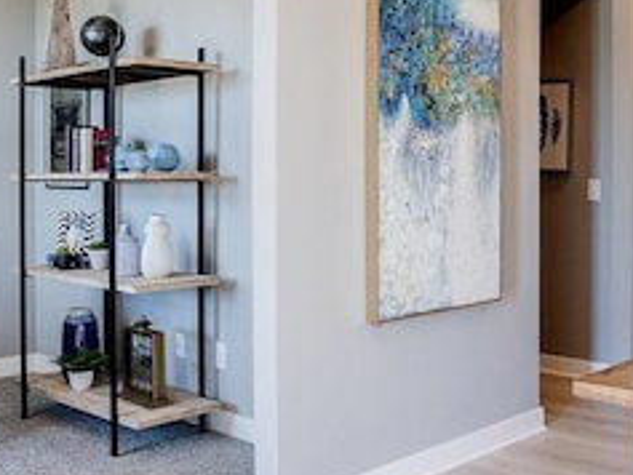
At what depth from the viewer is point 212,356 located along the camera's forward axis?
401 cm

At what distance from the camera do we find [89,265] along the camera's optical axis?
436 cm

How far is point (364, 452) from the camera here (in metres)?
3.00

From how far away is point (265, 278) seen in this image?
2.77 meters

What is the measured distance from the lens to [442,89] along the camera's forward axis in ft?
10.2

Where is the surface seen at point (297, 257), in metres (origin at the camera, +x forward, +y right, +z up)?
(2.77, -0.04, -0.06)

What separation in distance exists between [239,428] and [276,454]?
3.68 feet

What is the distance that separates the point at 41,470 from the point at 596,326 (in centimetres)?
276

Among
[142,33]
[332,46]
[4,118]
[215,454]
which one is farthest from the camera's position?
[4,118]

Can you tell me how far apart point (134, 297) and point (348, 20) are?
2102mm

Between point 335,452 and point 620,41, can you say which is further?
point 620,41

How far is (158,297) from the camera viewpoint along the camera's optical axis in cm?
431

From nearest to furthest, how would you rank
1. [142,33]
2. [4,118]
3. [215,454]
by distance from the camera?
[215,454] → [142,33] → [4,118]

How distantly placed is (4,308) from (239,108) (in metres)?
2.16

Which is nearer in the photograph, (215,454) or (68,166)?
(215,454)

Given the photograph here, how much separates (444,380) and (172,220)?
1.62 m

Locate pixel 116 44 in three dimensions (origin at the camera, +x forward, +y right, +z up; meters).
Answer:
(3.68, -0.78, 0.80)

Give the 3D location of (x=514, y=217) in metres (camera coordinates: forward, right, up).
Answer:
(3.48, 0.83, 0.08)

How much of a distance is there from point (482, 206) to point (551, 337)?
1872 mm

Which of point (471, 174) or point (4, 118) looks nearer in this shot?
point (471, 174)

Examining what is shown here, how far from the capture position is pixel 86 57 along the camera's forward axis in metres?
4.44

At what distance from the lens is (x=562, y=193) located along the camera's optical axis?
471 centimetres

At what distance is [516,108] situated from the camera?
11.4 feet
